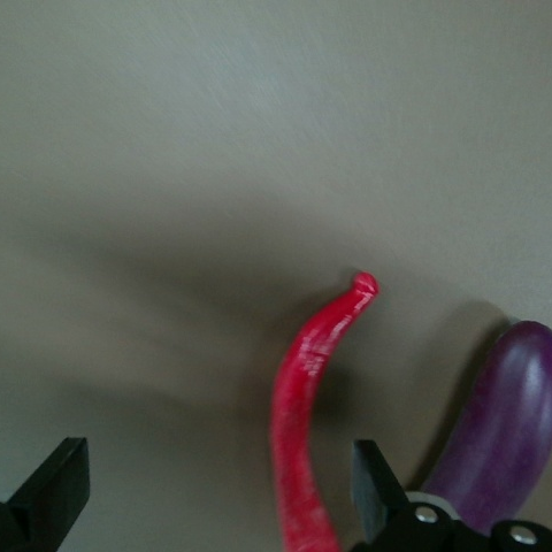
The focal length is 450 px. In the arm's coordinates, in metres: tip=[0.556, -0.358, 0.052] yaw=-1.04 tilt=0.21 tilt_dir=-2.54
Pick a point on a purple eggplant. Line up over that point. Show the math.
Purple eggplant: at (488, 470)
Going straight down, the gripper lands at: (226, 372)
Error right in the image ≈ 0.119 m
Error up in the image ≈ -0.037 m
Image right, in the arm's axes = (cos(yaw), sin(yaw)) = (cos(-1.04), sin(-1.04)) = (0.506, -0.862)
Image up, in the arm's axes = (-sin(yaw), cos(yaw)) = (0.862, 0.506)
Move = error right × image right + error up × image up = 0.119 × (0.506, -0.862) + (-0.037) × (0.862, 0.506) = (0.028, -0.121) m
New position = tip + move = (0.556, -0.358) + (0.028, -0.121) = (0.584, -0.479) m
Length of the move = √(0.028² + (-0.121)²) = 0.124 m
Lined up already (within 0.02 m)? 0.124 ≥ 0.02, so no
